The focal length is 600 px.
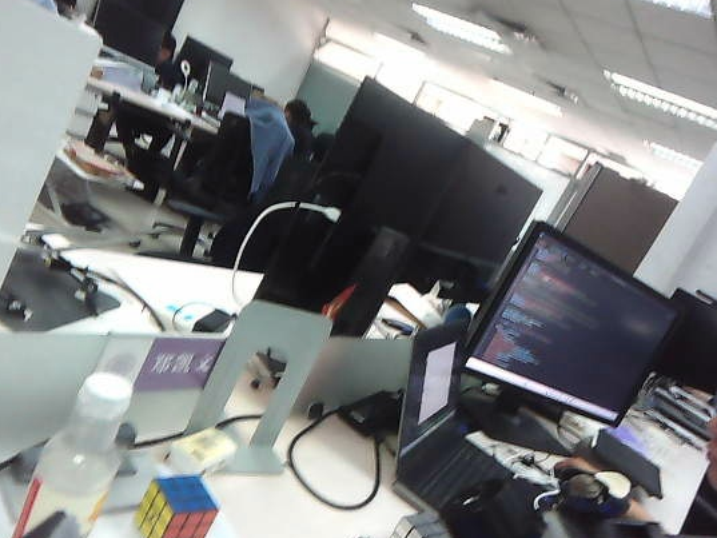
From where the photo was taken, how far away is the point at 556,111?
7040 millimetres

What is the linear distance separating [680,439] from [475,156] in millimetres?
1796

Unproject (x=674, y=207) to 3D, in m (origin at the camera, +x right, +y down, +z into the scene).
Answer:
(2.176, -0.422, 4.174)

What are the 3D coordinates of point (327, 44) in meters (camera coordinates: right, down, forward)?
(-0.382, -2.799, 7.638)

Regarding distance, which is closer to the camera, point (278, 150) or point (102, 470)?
point (102, 470)

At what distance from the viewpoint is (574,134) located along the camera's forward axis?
7018 mm

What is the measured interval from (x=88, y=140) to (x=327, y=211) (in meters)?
4.01

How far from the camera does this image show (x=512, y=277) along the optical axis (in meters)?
1.31

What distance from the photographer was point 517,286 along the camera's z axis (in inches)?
52.05

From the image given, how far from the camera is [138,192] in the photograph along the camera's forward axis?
4.60 metres

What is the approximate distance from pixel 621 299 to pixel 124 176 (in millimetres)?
3321

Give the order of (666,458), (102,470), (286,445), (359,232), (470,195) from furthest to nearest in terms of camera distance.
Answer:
(666,458) → (470,195) → (359,232) → (286,445) → (102,470)

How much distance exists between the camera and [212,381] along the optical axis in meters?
0.82

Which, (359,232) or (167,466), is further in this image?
(359,232)

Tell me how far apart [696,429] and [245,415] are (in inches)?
102.98

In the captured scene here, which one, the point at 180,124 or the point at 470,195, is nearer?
the point at 470,195

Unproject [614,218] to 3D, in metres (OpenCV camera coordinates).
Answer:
(1.846, -0.365, 4.366)

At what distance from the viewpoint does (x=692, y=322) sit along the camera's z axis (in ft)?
9.10

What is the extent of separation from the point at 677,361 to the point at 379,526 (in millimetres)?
2476

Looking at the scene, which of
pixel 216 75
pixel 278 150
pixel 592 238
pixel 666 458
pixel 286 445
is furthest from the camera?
pixel 216 75

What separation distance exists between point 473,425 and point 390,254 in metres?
0.53

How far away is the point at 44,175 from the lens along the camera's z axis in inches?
26.41

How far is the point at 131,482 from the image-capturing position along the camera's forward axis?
71.4 cm
